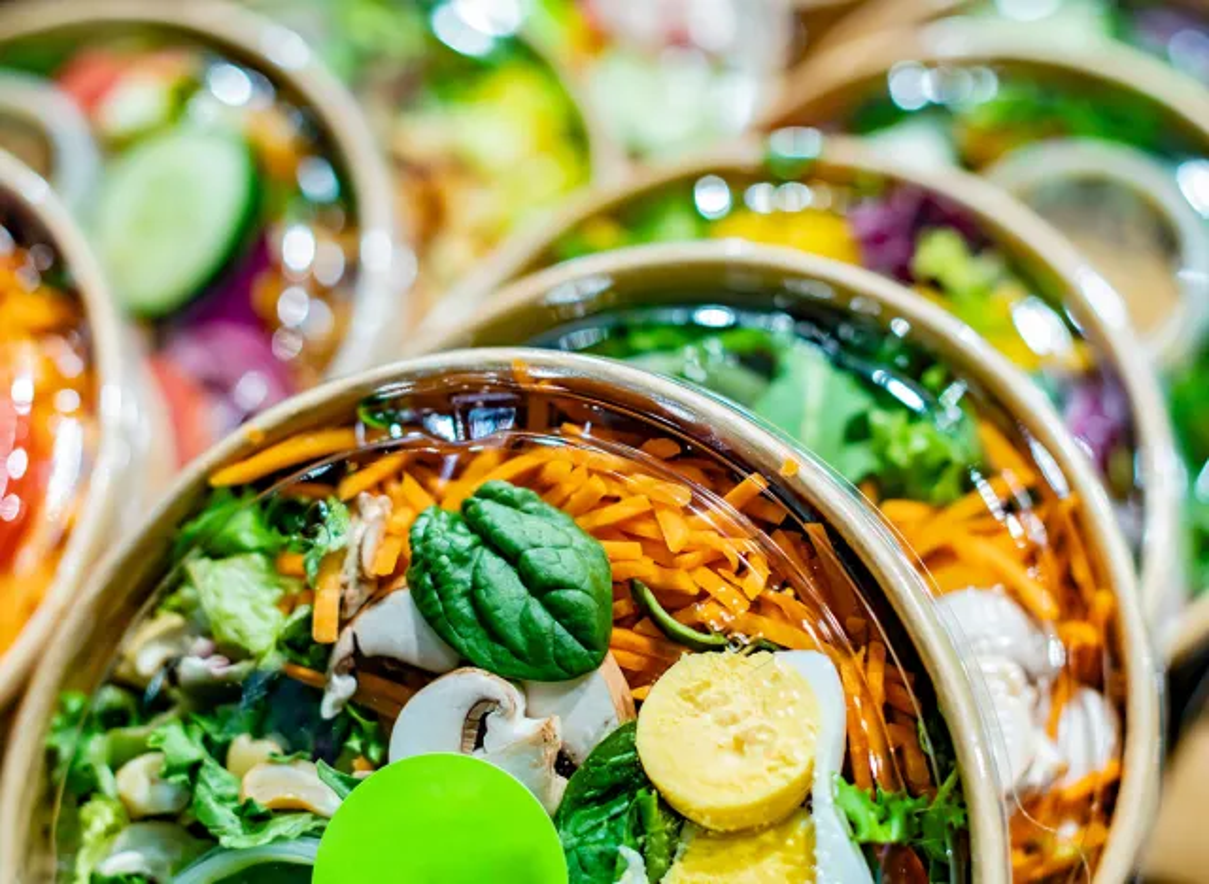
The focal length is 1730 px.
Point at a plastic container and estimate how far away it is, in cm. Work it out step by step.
Pixel: (920, 255)
Opposite edges: (592, 193), (1164, 408)
Size in pixels = √((1164 - 592)² + (408 - 193)²) = 611 px
Actual size ≈ 12.5 cm
Distance from the camera = focal length · actual size / size in pixels = 1730 · 12.5 / 611 = 35.4 cm
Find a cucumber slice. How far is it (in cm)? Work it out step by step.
Pixel: (172, 216)
Opposite edges: (123, 305), (223, 131)
Size in pixels = √((223 - 123)² + (305 - 131)²) = 201 px
Actual size ≈ 4.7 cm
Distance from the camera = focal length · actual size / size in pixels = 1730 · 4.7 / 201 = 40.5 cm
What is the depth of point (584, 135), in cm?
43.4
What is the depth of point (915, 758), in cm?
26.0
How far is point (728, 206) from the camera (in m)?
0.371
